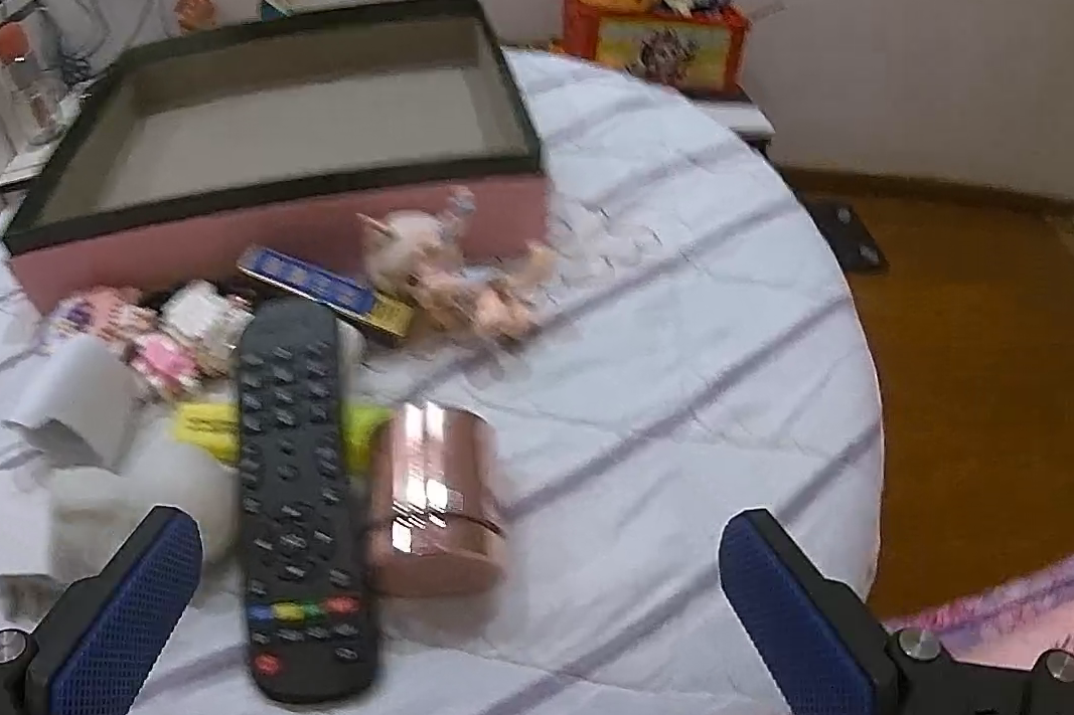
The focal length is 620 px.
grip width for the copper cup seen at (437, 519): 3.9 centimetres
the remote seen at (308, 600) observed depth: 18.1 centimetres
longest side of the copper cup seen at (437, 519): 6.2 centimetres
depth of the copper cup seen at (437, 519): 17.9 centimetres
